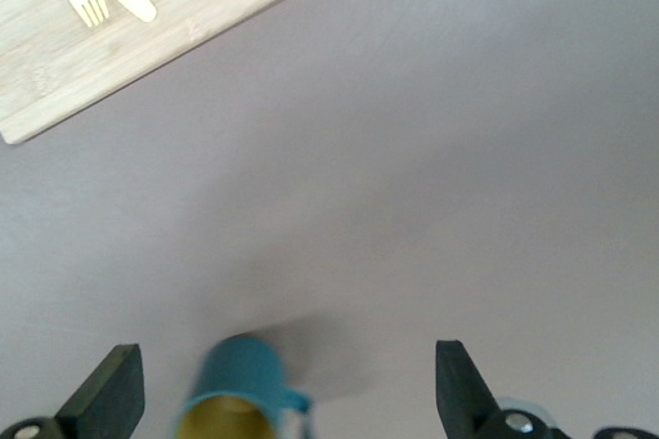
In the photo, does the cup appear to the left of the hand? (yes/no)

yes

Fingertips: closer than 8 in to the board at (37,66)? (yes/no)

no

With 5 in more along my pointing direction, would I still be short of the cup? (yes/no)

yes

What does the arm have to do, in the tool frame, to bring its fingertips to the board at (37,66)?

8.6 in left, 4.5 in up, 10.1 in forward

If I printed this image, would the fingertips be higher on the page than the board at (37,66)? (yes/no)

no

